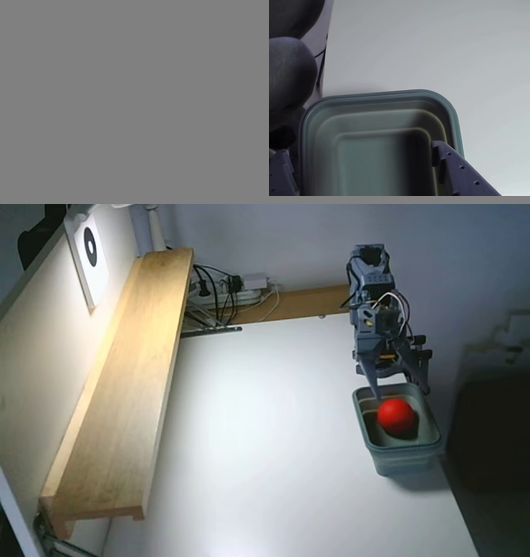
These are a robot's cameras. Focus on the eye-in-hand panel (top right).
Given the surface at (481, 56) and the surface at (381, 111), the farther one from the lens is the surface at (481, 56).
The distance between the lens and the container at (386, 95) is 20.3 cm.
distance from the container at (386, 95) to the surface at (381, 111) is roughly 1.9 cm
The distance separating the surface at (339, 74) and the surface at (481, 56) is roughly 18.2 cm.
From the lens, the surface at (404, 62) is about 31.4 cm away.
